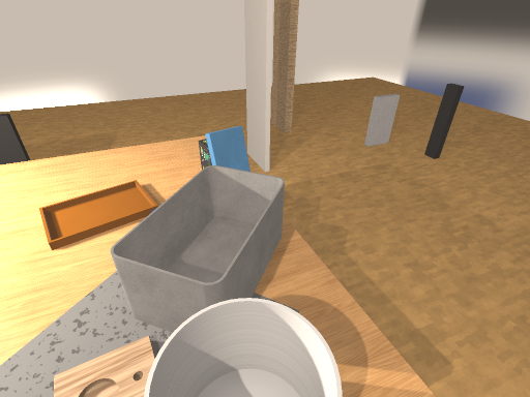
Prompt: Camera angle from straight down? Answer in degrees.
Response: 57 deg

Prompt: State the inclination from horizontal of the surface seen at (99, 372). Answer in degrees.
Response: 1 deg

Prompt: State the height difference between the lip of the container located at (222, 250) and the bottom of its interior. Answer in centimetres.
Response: 13.6cm

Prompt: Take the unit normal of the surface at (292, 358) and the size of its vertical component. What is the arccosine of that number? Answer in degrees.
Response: 88 deg

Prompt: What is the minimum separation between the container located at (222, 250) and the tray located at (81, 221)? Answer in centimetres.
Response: 13.4cm

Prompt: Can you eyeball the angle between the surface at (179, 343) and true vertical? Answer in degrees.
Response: 2 deg

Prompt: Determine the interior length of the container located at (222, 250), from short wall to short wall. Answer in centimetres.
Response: 30.0cm

